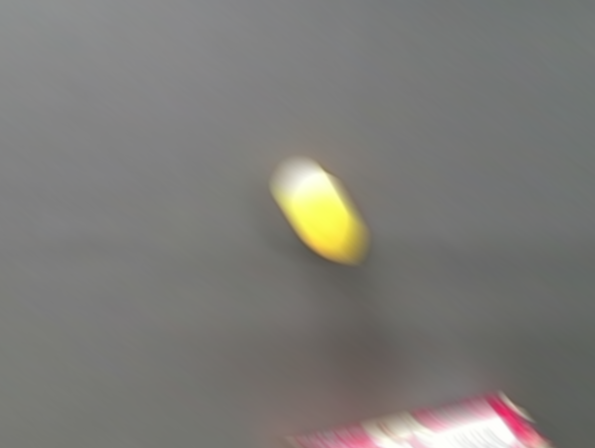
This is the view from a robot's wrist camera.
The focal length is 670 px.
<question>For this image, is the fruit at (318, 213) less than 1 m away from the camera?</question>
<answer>Yes.</answer>
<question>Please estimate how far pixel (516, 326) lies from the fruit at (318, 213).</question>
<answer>0.221 m.</answer>
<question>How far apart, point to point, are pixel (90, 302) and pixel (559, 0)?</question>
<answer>0.475 m.</answer>
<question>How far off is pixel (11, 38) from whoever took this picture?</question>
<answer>0.531 m.</answer>
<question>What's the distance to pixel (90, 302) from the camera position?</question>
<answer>0.582 m.</answer>
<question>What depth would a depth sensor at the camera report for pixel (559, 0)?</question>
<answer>0.582 m.</answer>
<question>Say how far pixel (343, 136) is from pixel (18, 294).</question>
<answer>0.321 m.</answer>
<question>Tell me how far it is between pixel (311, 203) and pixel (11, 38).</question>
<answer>0.284 m.</answer>
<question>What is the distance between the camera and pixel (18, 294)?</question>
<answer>0.574 m.</answer>
